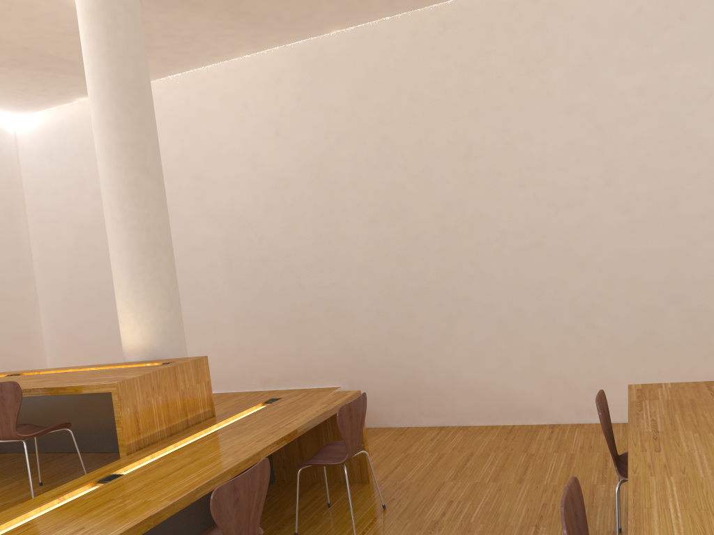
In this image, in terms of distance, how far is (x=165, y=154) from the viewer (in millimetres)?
6175

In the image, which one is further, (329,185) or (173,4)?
(329,185)

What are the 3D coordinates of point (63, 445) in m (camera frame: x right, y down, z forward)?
(-2.10, 1.27, 4.42)

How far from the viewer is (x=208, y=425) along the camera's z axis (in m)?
3.65

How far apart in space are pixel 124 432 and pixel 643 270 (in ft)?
11.9

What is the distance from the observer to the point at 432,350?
203 inches

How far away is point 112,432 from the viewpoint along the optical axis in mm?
4228

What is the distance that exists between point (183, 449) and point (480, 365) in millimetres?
2646

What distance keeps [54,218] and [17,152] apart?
92 centimetres

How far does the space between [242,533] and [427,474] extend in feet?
6.48

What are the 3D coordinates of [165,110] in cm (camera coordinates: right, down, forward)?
(-190, -156, 614)

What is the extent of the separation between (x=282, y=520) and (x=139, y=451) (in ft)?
3.12

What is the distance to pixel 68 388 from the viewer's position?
3.36 metres

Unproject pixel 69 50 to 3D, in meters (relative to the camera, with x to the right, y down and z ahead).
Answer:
(-2.43, -1.84, 5.23)

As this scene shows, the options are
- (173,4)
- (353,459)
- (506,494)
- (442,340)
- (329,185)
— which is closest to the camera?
(506,494)

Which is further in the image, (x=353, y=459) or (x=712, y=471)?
(x=353, y=459)

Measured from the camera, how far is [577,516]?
1.79 m

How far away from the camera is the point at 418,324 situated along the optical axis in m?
5.20

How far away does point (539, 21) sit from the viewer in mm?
4687

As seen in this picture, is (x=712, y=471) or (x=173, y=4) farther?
(x=173, y=4)

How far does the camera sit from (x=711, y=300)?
433 cm

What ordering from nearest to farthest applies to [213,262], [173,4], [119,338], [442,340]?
[173,4]
[442,340]
[213,262]
[119,338]

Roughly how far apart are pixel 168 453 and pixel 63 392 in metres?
0.75
